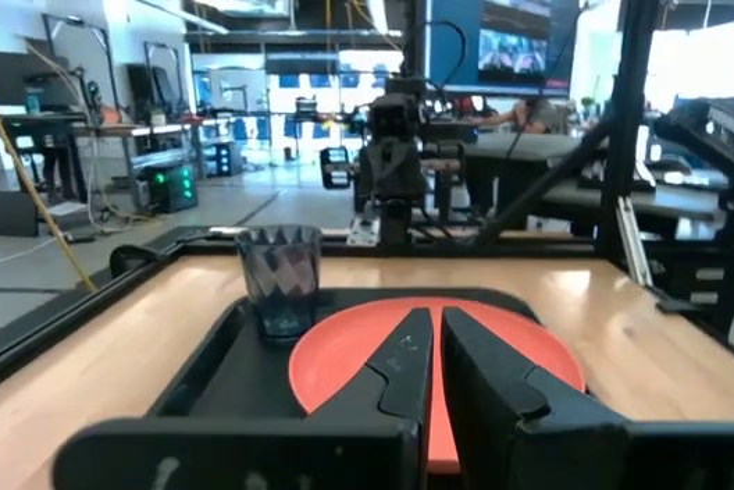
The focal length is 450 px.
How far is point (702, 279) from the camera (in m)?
0.762
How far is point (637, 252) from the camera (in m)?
0.696
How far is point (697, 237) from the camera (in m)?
0.817
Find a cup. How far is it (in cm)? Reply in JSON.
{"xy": [280, 249], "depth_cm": 45.8}
